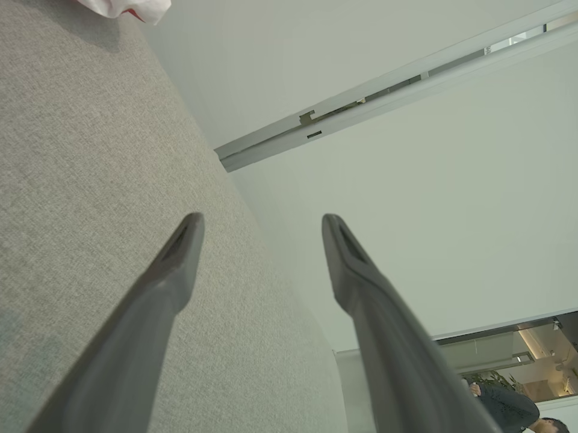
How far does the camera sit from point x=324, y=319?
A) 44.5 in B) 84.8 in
A
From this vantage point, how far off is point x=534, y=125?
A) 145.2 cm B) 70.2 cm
B
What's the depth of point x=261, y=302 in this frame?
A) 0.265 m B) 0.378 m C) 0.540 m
B
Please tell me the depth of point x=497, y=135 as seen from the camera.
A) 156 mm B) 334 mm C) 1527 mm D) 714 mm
D
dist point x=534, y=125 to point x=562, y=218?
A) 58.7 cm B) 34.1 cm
B
